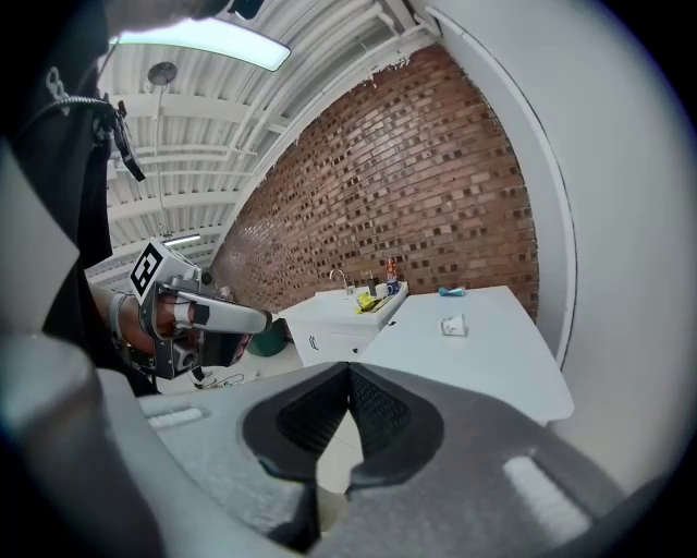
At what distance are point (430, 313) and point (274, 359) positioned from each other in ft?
7.286

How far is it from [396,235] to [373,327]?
25.79 inches

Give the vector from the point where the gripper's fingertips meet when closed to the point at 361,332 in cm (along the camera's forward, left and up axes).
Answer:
(80.2, -7.3, -24.8)

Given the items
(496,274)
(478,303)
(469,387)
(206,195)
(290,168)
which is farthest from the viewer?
(206,195)

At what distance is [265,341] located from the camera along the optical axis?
7.213 feet

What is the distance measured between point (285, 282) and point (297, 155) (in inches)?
60.66

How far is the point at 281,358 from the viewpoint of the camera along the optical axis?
6.938 ft

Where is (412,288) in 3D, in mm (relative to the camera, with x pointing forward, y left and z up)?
(1151, -454, -62)

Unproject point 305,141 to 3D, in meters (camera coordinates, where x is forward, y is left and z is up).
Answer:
(1.342, 0.440, 1.390)

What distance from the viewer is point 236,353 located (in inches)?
7.25

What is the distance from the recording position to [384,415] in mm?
69

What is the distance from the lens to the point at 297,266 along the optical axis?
74.17 inches

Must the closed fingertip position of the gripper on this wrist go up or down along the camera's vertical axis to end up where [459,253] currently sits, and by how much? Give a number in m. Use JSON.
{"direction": "up", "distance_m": 0.215}

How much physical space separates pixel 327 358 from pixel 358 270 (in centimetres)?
74.9

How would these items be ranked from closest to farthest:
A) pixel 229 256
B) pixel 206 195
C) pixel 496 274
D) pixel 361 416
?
pixel 361 416, pixel 496 274, pixel 206 195, pixel 229 256

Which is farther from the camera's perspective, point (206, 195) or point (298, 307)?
point (206, 195)

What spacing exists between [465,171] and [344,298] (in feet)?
4.176

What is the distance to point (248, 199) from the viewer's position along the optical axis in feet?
7.541

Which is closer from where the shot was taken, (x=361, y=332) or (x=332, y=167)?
(x=361, y=332)

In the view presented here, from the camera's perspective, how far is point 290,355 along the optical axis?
213.0 centimetres

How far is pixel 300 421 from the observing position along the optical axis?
62 millimetres

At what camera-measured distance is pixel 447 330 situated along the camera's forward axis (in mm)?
518

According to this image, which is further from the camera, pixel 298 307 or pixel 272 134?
pixel 272 134

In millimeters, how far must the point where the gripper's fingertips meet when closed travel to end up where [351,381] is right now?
19

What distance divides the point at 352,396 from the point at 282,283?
229.2cm

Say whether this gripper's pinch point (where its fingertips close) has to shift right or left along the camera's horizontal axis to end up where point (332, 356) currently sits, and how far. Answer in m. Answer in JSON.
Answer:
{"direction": "left", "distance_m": 0.116}

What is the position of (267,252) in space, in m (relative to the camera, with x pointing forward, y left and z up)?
(2.250, 1.196, 0.401)
